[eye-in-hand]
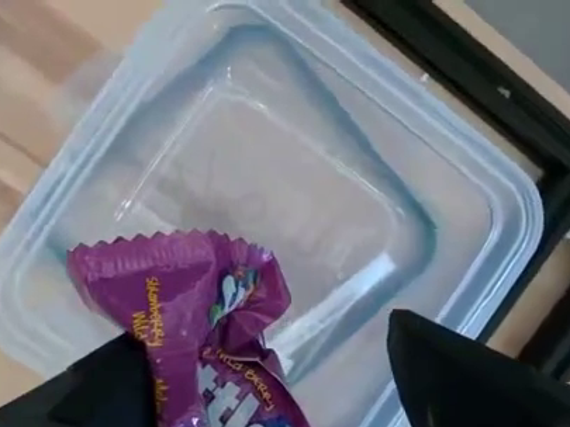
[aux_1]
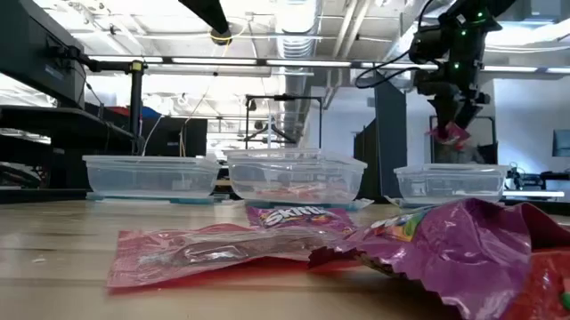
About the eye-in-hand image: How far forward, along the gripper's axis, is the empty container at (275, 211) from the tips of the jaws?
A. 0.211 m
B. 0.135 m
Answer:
B. 0.135 m
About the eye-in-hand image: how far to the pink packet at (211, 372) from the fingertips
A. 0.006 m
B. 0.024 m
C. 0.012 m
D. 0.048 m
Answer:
B. 0.024 m
